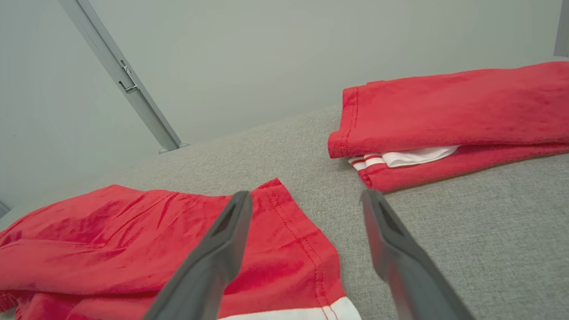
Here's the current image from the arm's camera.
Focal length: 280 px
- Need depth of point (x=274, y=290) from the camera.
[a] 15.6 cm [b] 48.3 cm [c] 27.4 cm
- [a]
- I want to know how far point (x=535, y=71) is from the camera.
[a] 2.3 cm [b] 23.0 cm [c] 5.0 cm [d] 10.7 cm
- [b]
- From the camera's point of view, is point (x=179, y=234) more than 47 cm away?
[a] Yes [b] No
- [b]
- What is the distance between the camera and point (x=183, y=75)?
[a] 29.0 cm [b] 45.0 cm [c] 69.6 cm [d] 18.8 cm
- [c]
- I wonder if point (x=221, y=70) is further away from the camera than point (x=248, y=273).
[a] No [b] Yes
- [b]
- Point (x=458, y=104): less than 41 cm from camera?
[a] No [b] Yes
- [b]
